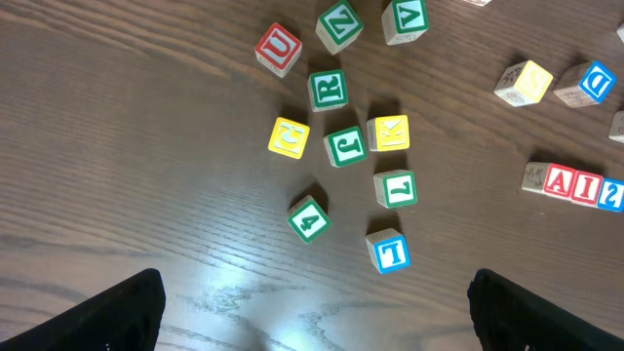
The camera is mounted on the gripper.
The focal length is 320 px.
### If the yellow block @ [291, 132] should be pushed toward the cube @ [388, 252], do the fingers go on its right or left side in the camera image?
left

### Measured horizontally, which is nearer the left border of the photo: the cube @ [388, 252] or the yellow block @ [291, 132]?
the yellow block

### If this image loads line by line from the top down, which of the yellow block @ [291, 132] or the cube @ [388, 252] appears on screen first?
the yellow block

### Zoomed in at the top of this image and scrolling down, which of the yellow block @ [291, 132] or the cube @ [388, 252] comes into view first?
the yellow block

